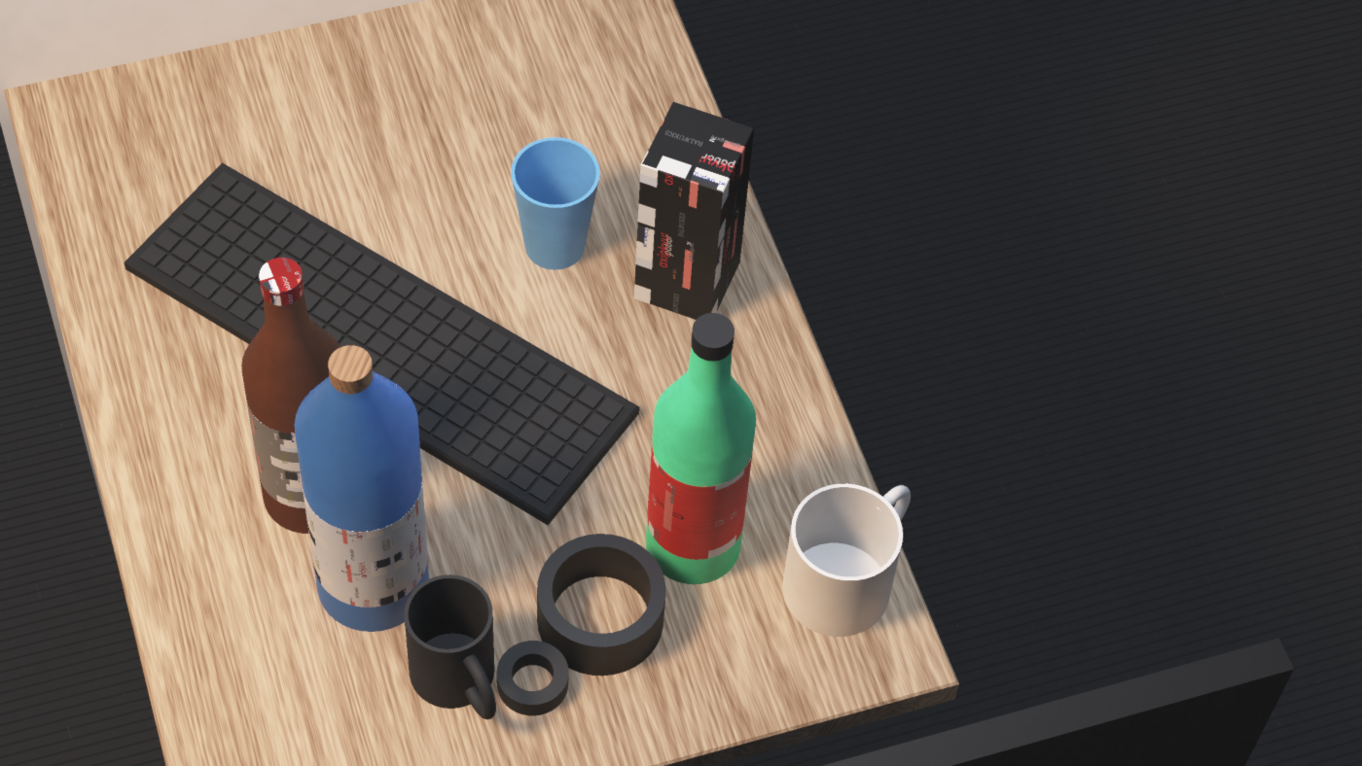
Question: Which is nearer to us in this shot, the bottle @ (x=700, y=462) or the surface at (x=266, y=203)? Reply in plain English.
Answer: The bottle @ (x=700, y=462), it seems.

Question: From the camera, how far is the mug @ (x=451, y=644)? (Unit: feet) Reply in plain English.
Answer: About 6.9 ft.

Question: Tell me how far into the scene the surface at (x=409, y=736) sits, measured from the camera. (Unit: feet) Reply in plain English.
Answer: Estimated at 6.8 ft.

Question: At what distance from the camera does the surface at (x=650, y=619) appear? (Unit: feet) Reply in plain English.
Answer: It's about 6.8 ft away.

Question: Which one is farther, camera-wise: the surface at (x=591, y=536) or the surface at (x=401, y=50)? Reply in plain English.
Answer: Looks like the surface at (x=401, y=50).

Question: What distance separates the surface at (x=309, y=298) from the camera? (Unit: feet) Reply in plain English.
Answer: Maybe 7.4 ft.

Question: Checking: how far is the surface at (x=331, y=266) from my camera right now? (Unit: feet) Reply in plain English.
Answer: 7.5 ft or so.

